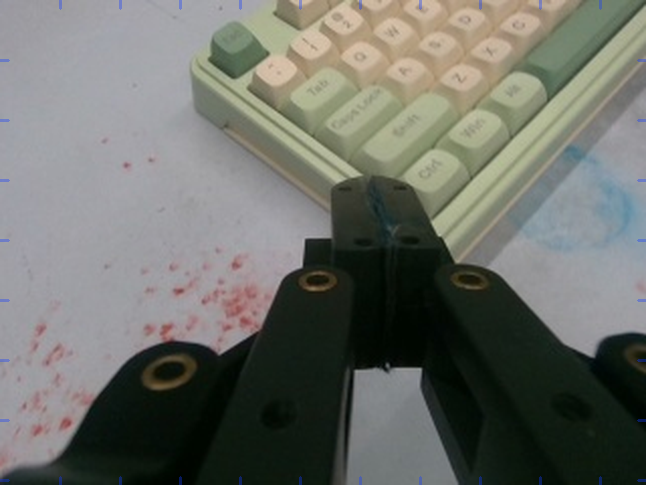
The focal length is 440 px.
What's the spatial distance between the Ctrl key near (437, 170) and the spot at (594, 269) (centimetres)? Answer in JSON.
{"estimate_cm": 6.6}
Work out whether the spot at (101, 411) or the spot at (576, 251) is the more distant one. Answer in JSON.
{"estimate": "spot at (576, 251)"}
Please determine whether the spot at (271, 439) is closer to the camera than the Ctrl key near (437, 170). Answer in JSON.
{"estimate": true}
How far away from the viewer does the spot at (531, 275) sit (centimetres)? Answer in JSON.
{"estimate_cm": 14.9}
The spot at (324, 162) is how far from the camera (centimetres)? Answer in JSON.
{"estimate_cm": 16.0}
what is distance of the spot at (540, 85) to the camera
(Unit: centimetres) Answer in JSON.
{"estimate_cm": 15.3}
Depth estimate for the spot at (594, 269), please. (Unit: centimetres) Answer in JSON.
{"estimate_cm": 14.6}
